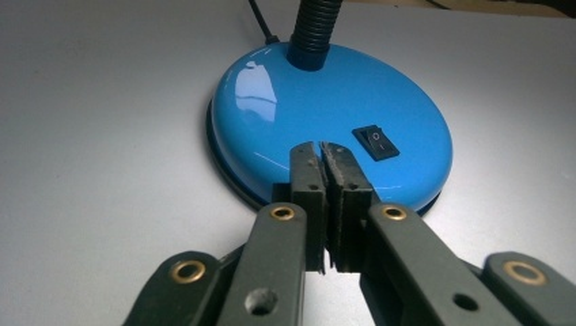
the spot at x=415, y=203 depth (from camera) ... 0.133 meters.
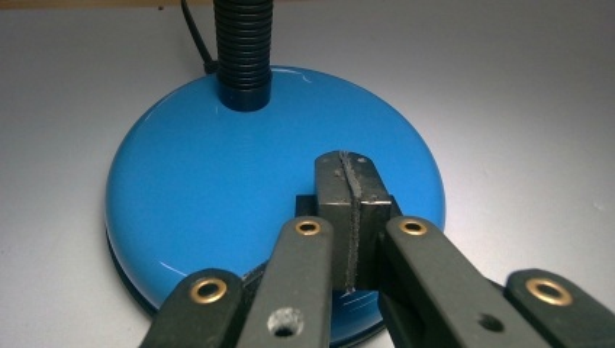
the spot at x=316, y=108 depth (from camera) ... 0.145 meters.
